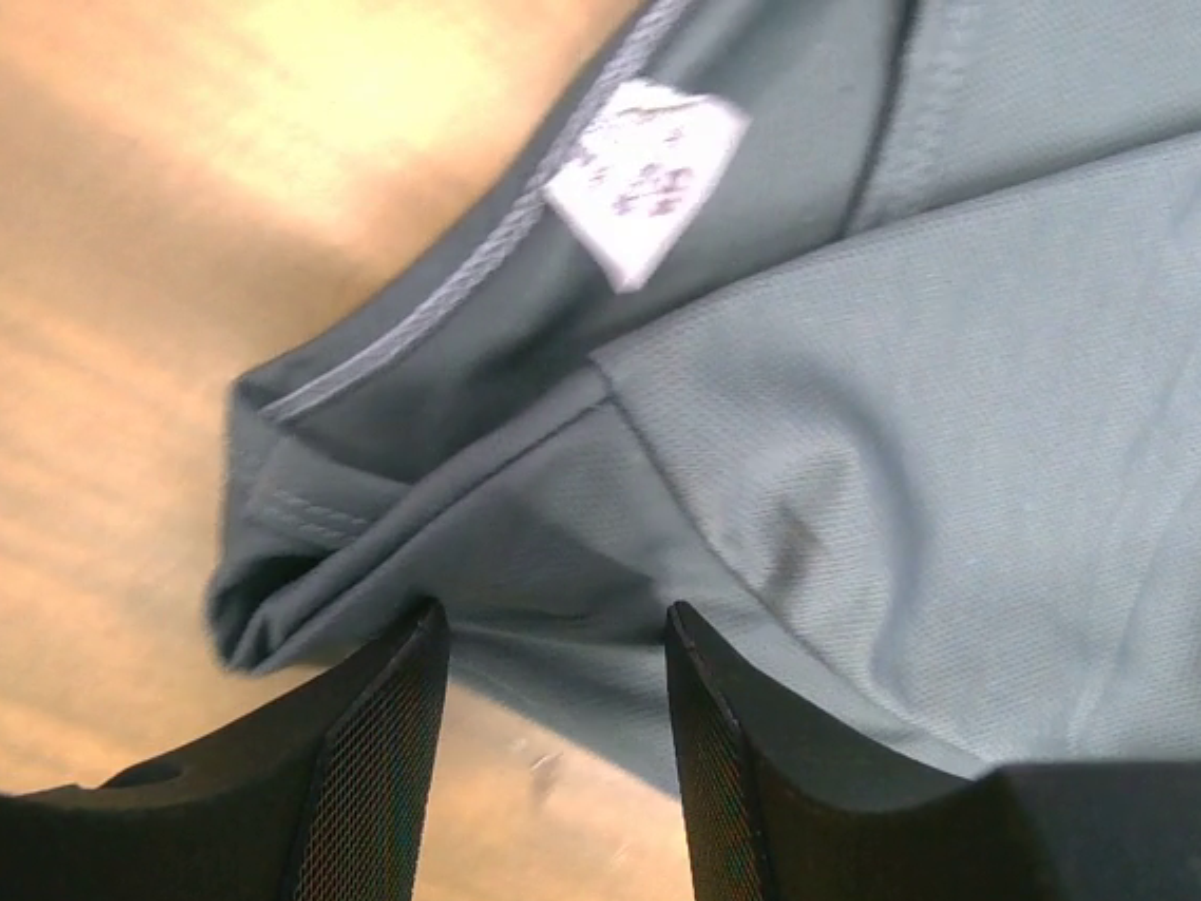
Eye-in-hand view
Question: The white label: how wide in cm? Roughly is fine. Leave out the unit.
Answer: 3

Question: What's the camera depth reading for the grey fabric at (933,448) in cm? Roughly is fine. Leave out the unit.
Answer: 16

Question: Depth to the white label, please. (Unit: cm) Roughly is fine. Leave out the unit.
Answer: 14

